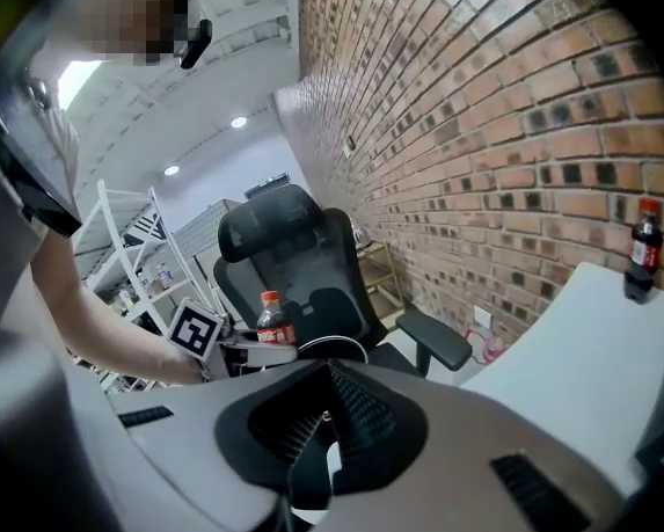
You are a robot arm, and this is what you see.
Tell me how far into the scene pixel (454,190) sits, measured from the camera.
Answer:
Close to 51.9 centimeters.
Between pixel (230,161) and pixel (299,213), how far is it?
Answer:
497.6 centimeters or so.
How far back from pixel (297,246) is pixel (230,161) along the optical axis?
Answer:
About 329.9 centimeters further away.
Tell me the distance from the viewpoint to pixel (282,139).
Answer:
It's 394.6 centimeters away.
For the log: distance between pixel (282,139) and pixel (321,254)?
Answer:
Straight line: 486.9 centimeters.
